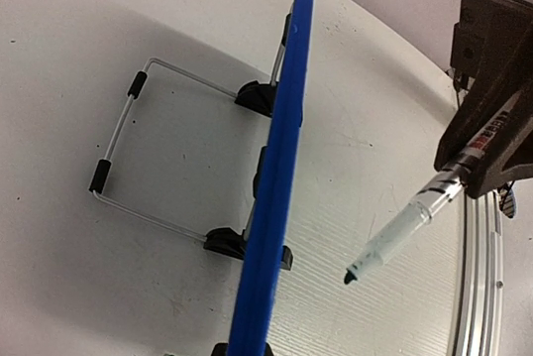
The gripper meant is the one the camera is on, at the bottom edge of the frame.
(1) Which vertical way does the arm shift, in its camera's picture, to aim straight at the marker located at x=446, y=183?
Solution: up
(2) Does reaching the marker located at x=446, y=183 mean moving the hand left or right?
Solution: right
